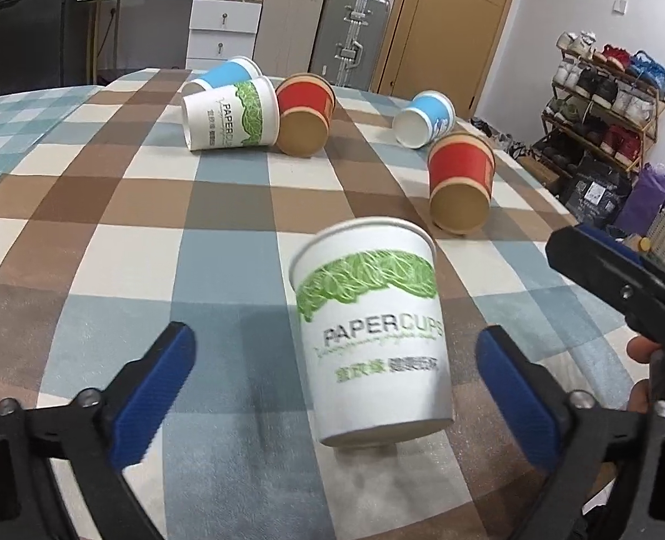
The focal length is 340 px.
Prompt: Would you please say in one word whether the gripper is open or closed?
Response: Open

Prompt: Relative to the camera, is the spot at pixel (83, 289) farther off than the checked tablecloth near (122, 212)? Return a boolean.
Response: false

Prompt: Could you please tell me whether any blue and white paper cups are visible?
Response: Yes, there are.

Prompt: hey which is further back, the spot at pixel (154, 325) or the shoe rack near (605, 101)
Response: shoe rack near (605, 101)

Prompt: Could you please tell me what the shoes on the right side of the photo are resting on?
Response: The shoes are on a rack with several shelves.

